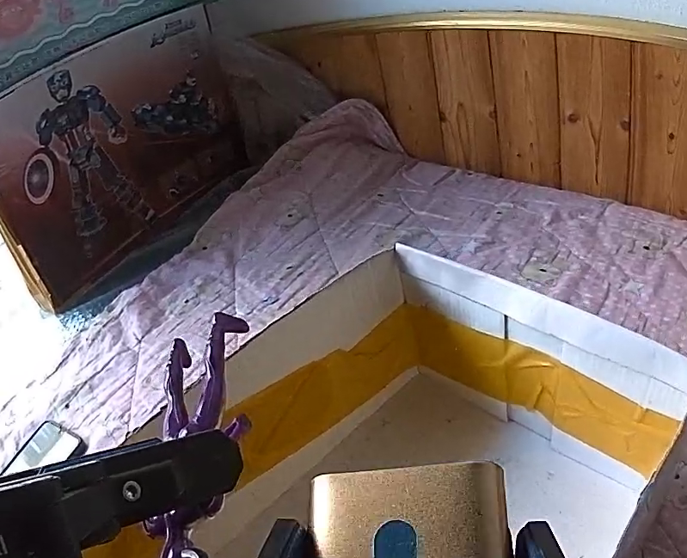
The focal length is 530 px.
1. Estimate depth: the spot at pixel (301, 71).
0.837 m.
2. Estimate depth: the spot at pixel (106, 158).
0.734 m.
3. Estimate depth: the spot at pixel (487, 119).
0.679 m.
